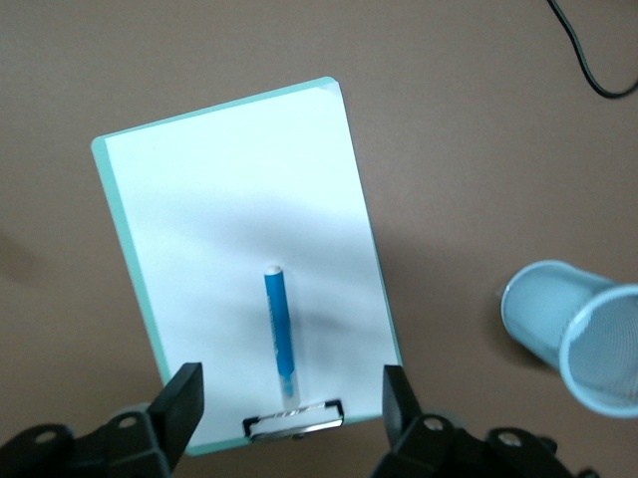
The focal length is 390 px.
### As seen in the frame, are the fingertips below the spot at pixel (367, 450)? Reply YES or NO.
NO

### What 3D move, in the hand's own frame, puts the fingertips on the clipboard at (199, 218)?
Left 3.8 in; up 2.3 in; forward 7.4 in

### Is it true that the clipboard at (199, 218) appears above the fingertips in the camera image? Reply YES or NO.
YES

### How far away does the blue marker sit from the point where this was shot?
Around 13.4 in

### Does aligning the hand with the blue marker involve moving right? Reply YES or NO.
NO

